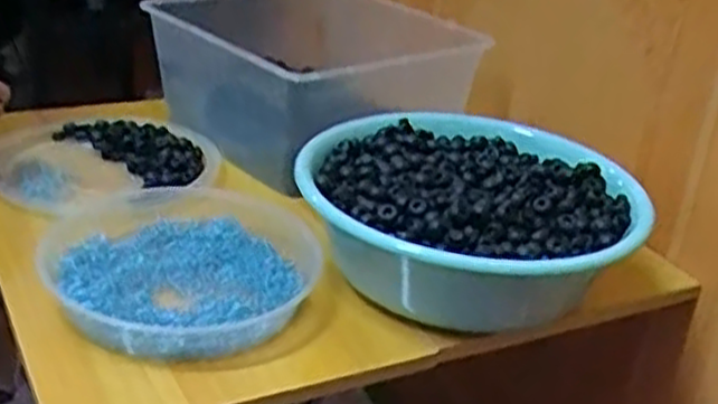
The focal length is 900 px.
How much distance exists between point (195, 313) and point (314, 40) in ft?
1.37

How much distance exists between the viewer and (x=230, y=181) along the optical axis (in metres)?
0.83

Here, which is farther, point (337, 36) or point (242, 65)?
point (337, 36)

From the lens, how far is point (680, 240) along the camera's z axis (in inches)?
30.73

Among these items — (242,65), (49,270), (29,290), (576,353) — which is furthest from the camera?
(576,353)

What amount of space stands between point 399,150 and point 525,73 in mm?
218

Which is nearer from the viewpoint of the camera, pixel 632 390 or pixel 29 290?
pixel 29 290

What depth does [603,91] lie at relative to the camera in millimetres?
817

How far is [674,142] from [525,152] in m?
0.12

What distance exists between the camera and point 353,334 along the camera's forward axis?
0.66 metres

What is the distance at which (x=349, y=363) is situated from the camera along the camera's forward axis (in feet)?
2.10

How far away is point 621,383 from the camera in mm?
927

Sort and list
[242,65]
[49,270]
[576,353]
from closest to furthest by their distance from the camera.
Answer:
[49,270]
[242,65]
[576,353]

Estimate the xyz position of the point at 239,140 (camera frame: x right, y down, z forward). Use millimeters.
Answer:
(-110, -57, 822)

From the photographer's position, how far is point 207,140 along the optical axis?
860 millimetres

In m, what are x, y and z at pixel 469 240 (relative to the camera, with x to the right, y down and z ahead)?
(0.080, 0.028, 0.654)

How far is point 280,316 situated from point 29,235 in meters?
0.26

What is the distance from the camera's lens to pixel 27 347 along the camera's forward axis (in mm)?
878

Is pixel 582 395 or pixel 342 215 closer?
pixel 342 215

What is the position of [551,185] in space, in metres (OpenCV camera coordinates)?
(0.157, -0.014, 0.730)

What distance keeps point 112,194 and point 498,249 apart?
345 mm

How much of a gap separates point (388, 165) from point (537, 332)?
182mm

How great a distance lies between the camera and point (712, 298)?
2.551ft
